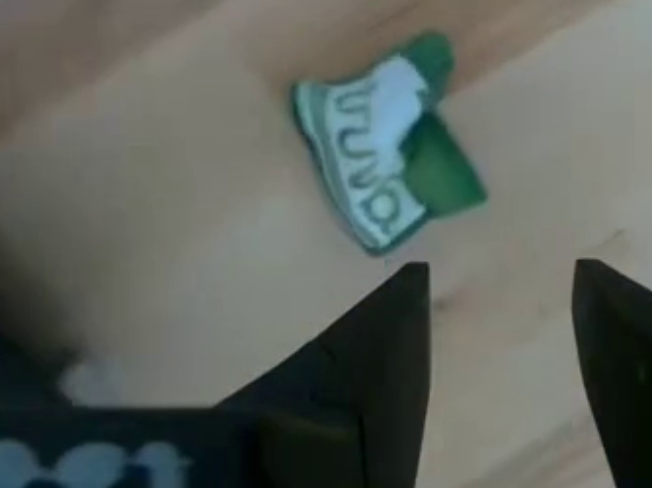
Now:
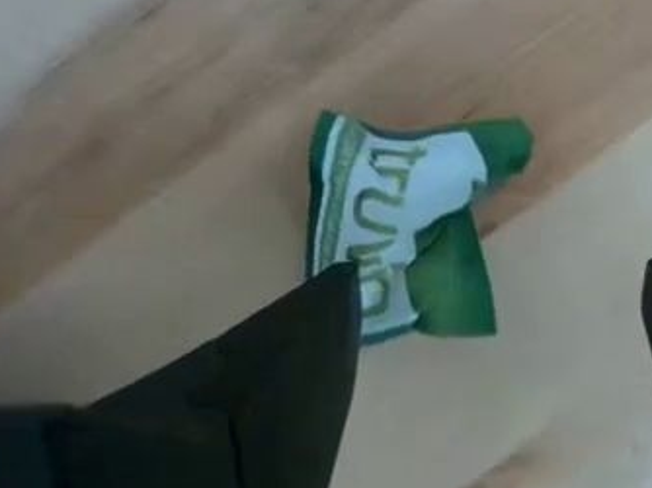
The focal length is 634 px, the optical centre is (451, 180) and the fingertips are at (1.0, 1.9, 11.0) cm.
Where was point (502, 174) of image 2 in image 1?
[440, 75]
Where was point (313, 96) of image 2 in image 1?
out of view
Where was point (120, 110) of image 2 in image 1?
out of view
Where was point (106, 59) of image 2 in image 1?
out of view
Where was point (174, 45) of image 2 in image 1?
out of view
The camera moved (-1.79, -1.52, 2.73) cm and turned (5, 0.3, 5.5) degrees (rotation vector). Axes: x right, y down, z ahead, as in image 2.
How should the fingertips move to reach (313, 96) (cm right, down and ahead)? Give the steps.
Match in image 1: out of view, so can't triangulate
Estimated depth ~ 13.4 cm
Right of the camera = (x - centre x) * depth / focal length = (313 - 451) * 13.4 / 634 = -2.9 cm
Down from the camera = (y - centre y) * depth / focal length = (96 - 180) * 13.4 / 634 = -1.8 cm
From the fingertips = (right, down, depth) - fingertips = (-2.9, -1.8, 13.4) - (1.0, 1.9, 11.0) = (-3.9, -3.7, 2.4) cm
Between the fingers? no
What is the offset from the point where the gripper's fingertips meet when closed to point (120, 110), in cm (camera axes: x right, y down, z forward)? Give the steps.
Match in image 1: out of view, so can't triangulate
Estimated depth ~ 13.0 cm
Right of the camera = (x - centre x) * depth / focal length = (120 - 451) * 13.0 / 634 = -6.8 cm
Down from the camera = (y - centre y) * depth / focal length = (110 - 180) * 13.0 / 634 = -1.4 cm
From the fingertips = (right, down, depth) - fingertips = (-6.8, -1.4, 13.0) - (1.0, 1.9, 11.0) = (-7.8, -3.3, 2.0) cm
Between the fingers? no
